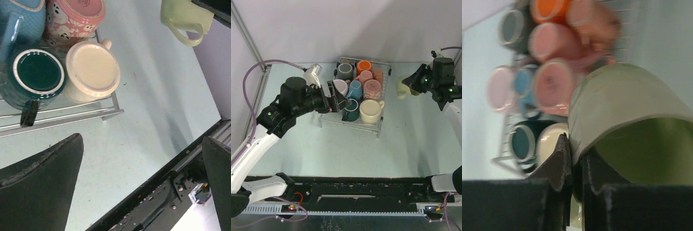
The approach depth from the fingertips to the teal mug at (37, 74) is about 0.157 meters.
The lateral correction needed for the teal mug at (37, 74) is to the left.
